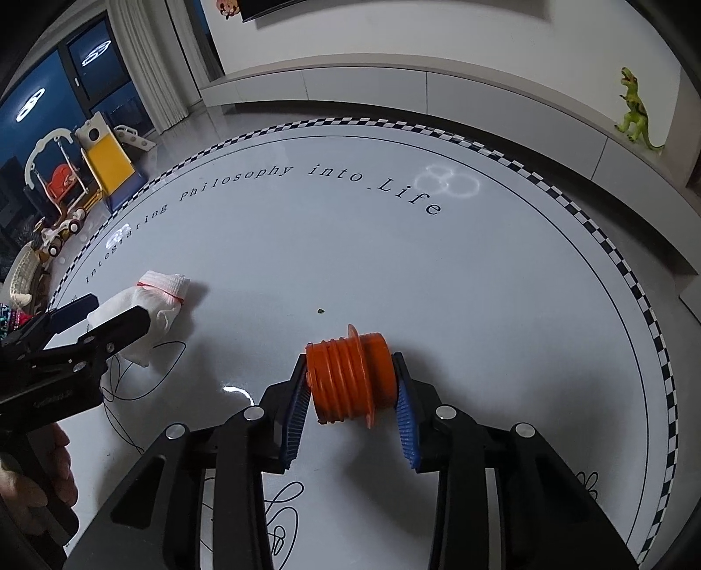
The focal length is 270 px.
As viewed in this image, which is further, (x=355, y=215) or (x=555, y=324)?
(x=355, y=215)

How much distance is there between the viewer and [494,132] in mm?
707

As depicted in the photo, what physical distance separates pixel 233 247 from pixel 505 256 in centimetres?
20.3

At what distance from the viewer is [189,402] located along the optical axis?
0.447 feet

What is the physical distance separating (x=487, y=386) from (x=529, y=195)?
0.174 metres

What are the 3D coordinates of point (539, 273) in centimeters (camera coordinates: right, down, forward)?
(12.6, -1.5, 14.8)

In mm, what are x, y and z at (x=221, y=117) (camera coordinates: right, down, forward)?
(-1171, -1604, 1818)

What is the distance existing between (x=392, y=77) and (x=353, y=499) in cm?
114.1

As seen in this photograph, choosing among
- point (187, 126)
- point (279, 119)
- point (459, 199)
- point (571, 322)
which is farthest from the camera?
point (187, 126)

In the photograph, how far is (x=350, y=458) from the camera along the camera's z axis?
112 millimetres

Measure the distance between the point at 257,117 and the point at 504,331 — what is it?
2.086 metres

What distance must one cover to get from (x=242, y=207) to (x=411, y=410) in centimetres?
22.3

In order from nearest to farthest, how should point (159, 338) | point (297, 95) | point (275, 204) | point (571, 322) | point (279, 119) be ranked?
point (571, 322) → point (159, 338) → point (275, 204) → point (297, 95) → point (279, 119)

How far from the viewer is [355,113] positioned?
125.2cm

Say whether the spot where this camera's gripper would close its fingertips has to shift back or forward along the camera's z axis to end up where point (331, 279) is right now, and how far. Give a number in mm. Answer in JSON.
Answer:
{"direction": "forward", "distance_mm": 39}

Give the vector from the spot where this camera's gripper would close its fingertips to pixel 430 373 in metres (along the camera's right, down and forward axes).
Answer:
(0.039, 0.003, 0.000)

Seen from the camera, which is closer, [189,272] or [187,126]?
[189,272]

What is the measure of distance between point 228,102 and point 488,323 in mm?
2180

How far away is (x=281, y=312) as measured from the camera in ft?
0.528

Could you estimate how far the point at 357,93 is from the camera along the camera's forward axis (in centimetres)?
91.6

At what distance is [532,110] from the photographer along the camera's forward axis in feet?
1.759

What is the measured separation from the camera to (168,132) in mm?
2131

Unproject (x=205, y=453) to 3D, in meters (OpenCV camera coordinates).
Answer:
(-0.043, 0.047, 0.061)

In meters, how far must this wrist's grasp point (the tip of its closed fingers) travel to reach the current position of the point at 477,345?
0.068

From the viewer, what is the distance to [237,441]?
0.062m

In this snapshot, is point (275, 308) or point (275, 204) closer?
point (275, 308)

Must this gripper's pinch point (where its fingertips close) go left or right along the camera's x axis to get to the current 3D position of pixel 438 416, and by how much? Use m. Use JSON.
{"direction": "right", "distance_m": 0.025}
